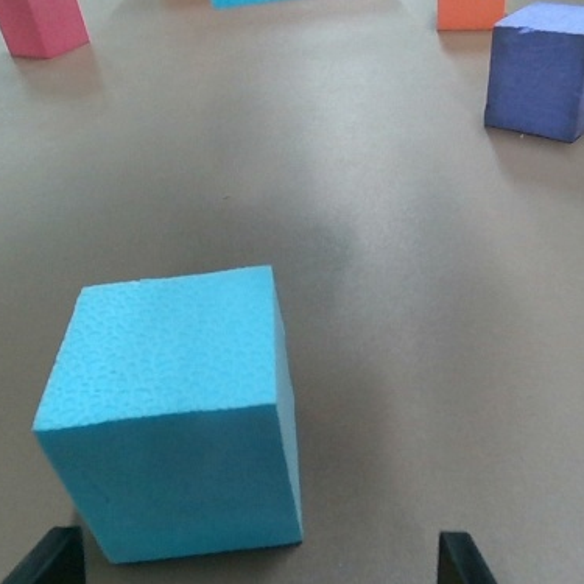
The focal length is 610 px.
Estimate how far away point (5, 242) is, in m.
0.341
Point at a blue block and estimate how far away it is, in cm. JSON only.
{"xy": [165, 424], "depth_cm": 14.8}
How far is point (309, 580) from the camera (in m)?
0.177
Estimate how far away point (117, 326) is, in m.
0.173
